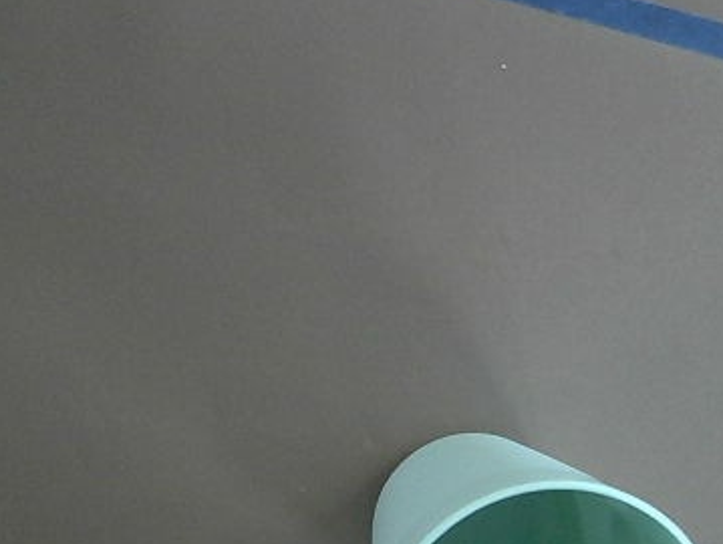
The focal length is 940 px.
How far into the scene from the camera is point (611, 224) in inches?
10.61

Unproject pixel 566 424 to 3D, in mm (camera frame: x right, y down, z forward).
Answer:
(61, 45, 272)

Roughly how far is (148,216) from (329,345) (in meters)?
0.060

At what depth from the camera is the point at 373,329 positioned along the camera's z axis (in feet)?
0.865

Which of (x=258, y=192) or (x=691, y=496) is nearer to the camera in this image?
(x=258, y=192)

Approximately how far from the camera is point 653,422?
0.275 meters

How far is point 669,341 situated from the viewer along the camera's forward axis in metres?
0.274

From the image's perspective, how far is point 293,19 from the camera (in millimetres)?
255

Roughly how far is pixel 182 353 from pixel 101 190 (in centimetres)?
4.8

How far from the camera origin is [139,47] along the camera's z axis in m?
0.251

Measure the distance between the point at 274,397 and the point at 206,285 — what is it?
0.120 feet

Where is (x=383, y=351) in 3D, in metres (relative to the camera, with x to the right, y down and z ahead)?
(0.006, 0.023, 0.264)

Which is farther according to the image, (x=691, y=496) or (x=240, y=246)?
(x=691, y=496)

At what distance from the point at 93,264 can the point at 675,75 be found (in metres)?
0.171

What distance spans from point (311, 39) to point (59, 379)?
0.372 feet

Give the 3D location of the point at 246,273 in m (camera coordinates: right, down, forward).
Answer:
(-0.031, 0.000, 0.259)

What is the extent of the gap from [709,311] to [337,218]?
0.115 m

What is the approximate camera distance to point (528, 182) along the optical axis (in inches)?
10.46

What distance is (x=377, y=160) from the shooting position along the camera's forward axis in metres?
0.260

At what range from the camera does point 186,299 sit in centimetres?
25.7
